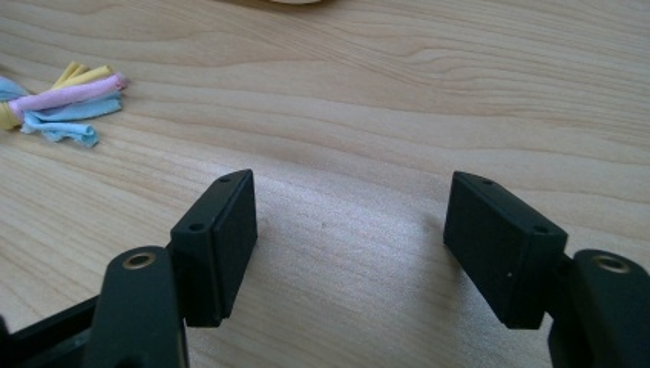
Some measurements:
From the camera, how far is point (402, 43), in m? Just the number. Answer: 0.151
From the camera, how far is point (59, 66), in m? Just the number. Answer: 0.143
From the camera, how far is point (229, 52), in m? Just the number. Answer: 0.147
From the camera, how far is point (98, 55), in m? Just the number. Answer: 0.146
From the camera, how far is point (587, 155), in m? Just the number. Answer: 0.123
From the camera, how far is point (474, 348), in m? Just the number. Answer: 0.091
